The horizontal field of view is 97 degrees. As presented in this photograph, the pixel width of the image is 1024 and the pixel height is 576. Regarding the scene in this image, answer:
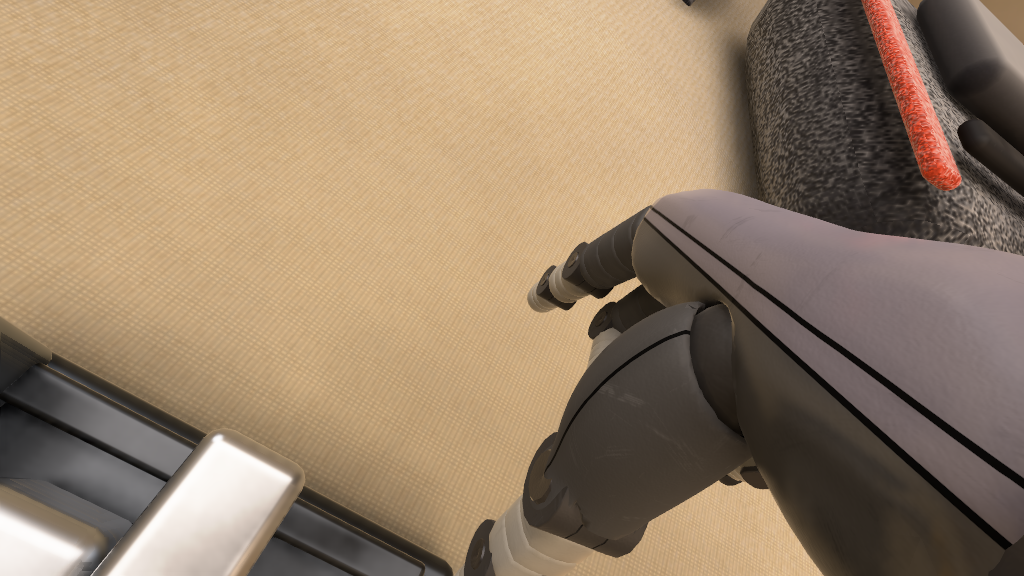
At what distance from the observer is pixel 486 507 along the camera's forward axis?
0.823ft

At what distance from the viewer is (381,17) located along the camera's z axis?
0.35 meters

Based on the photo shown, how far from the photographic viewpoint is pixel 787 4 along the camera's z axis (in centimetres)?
51.9

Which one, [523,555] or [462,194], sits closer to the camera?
[523,555]

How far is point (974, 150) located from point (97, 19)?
0.59 metres

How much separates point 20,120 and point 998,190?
0.67 metres

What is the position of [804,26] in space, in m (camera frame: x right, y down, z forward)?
(0.311, -0.278, 0.484)

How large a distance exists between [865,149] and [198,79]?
490 mm

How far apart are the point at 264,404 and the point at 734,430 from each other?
0.22 meters

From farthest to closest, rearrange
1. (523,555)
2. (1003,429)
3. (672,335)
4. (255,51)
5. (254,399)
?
1. (255,51)
2. (254,399)
3. (523,555)
4. (672,335)
5. (1003,429)

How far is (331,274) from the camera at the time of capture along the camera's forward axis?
0.854 feet

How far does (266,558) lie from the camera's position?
0.18m

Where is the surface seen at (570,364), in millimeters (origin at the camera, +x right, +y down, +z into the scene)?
(40, 52, 311)

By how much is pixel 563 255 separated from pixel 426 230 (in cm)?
10.7

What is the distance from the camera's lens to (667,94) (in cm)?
50.1

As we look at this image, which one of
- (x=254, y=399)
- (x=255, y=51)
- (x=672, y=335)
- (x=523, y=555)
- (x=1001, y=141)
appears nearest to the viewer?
(x=672, y=335)

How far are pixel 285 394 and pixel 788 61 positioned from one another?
559 millimetres

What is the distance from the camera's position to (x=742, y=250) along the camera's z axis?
0.08m

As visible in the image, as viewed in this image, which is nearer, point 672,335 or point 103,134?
point 672,335

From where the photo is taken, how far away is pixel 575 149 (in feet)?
1.30

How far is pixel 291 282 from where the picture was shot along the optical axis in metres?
0.25

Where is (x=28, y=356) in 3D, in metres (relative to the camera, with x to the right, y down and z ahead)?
(-0.165, 0.023, 0.155)

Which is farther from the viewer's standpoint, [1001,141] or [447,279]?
[1001,141]
